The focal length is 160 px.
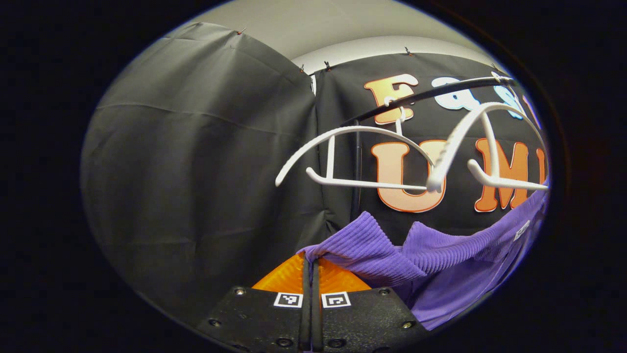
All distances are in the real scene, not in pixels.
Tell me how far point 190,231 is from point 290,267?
35.8 cm

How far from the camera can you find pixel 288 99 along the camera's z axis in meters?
0.66

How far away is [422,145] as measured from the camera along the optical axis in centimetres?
44.8

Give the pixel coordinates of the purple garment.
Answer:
[372, 250]

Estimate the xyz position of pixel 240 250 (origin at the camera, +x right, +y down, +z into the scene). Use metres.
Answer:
(-0.222, 0.249, 0.399)

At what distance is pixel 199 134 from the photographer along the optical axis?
0.33 metres

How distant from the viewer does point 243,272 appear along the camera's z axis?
0.38 metres

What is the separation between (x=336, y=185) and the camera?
17.1cm

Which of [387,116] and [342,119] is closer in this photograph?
[387,116]

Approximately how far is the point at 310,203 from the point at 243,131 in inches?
16.68

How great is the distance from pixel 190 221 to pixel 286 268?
35.4 cm

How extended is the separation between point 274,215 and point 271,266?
216 mm

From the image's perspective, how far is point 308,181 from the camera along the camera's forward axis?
0.70 meters

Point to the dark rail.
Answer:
(443,89)

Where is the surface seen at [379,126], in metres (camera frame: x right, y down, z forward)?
(0.288, -0.256, 0.593)

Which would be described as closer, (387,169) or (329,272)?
(329,272)

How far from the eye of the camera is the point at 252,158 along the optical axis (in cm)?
48.2

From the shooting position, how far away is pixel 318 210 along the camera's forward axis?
681mm

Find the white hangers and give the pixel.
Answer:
(362,157)

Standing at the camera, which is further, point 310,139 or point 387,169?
point 310,139
